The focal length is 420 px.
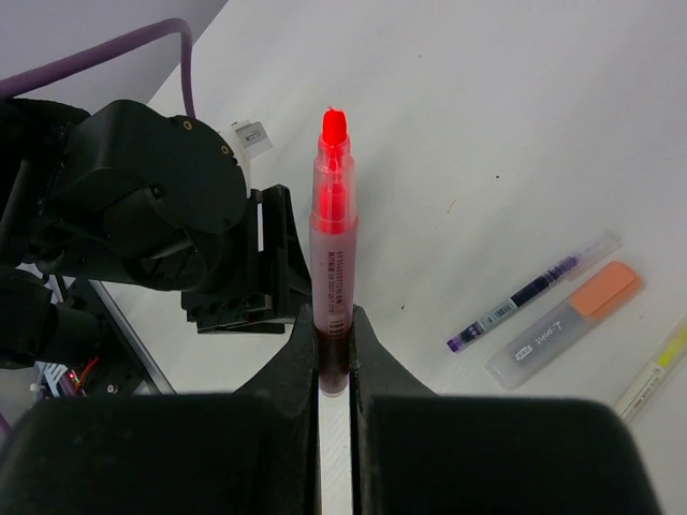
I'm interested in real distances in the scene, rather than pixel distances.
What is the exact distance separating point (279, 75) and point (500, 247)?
0.36m

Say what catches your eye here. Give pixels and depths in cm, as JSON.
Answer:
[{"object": "yellow pen", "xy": [657, 370], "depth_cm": 26.3}, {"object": "pink pen", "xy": [333, 231], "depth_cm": 9.0}, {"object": "dark purple pen", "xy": [531, 292], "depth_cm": 30.5}]

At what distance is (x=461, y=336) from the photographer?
317mm

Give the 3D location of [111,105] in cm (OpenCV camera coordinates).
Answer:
(-9.1, -6.0, 16.4)

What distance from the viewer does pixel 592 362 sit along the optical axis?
27.9 centimetres

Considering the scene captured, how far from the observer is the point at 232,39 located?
0.60 m

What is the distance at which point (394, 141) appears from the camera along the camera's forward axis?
1.364ft

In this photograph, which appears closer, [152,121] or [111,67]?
[152,121]

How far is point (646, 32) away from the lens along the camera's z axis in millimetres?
344

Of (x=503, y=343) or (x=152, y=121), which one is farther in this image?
(x=503, y=343)

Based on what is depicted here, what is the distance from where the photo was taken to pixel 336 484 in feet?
1.06

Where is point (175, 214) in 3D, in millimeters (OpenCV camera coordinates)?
(-69, -18, 173)

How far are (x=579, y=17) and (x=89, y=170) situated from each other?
0.42 metres

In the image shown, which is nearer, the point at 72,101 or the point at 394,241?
the point at 394,241

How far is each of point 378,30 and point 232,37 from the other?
24.5 cm

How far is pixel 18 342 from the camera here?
38.7cm

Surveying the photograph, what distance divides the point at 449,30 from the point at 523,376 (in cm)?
35.2

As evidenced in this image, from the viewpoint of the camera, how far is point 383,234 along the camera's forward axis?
1.259 feet
